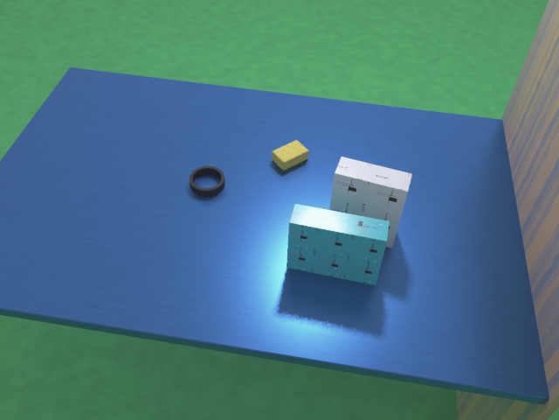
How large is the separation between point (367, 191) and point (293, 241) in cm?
20.1

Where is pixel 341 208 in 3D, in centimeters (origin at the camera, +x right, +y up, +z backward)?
(14.7, 0.3, -131.7)

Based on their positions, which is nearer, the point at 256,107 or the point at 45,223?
the point at 45,223

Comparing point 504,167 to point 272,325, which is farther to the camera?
point 504,167

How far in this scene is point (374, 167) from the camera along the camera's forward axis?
1.261 m

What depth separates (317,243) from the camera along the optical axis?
1221 millimetres

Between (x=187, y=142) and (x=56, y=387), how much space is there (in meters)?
0.894

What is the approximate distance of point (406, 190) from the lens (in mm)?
1215

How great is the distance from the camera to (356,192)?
1264mm

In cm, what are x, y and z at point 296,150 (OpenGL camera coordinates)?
(4.7, 16.4, -153.3)

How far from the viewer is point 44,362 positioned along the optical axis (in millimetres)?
1830

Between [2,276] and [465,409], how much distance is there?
4.355ft

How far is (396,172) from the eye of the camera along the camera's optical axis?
1.252 m

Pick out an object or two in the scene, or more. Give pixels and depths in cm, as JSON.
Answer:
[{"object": "sponge", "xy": [290, 156], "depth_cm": 151.6}, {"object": "box", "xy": [336, 243], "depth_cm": 120.6}]

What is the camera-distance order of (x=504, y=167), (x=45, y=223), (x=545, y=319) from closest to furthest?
(x=545, y=319)
(x=45, y=223)
(x=504, y=167)

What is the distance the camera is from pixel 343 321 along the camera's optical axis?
1.216 meters

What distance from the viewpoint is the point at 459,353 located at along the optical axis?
1172 mm

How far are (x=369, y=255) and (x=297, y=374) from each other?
76.7 cm
